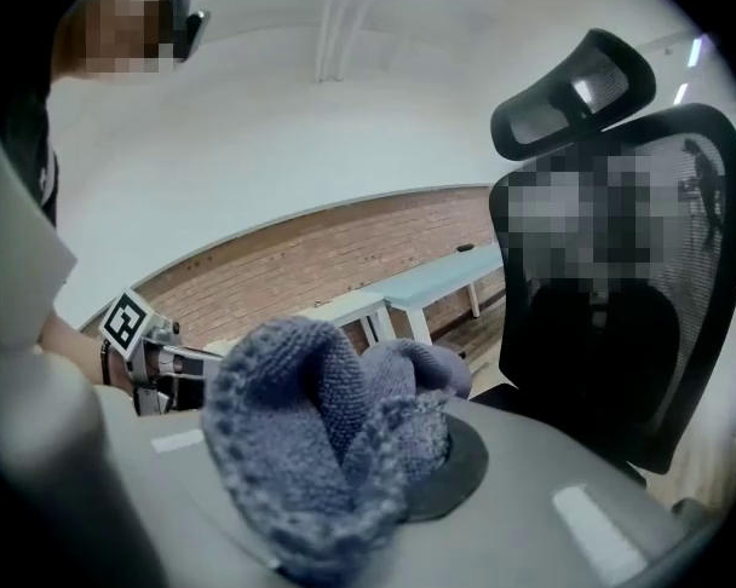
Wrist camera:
The depth of the point at 496,303 is 6.3 feet.
The distance between the lens and the point at 447,264 is 3.8 feet.
Subtracting the depth of the point at 430,271 from that of the point at 361,255 gives 1.1 feet.
The point at 210,270 has a depth from the camera of 3.7 feet.
